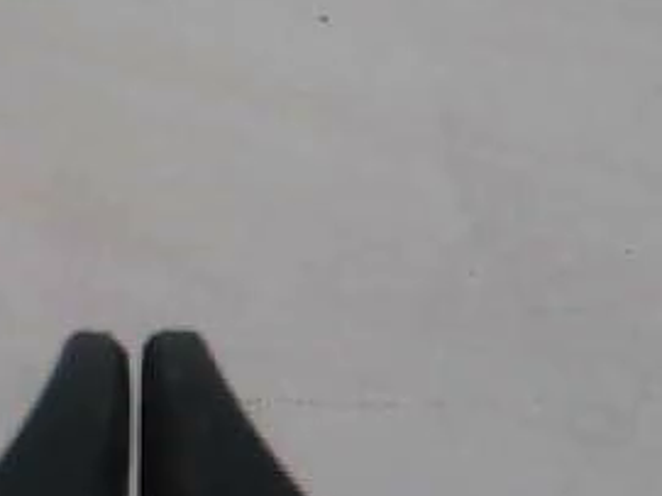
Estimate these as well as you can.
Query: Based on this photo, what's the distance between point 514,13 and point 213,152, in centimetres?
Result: It comes to 21 centimetres.
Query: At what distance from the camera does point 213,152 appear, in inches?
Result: The depth is 17 inches.
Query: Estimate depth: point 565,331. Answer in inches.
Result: Its depth is about 16 inches.
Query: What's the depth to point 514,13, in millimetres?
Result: I'd say 572 millimetres.
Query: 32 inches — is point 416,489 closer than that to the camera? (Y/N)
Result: Y
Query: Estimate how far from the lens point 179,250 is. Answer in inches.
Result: 15 inches, roughly.
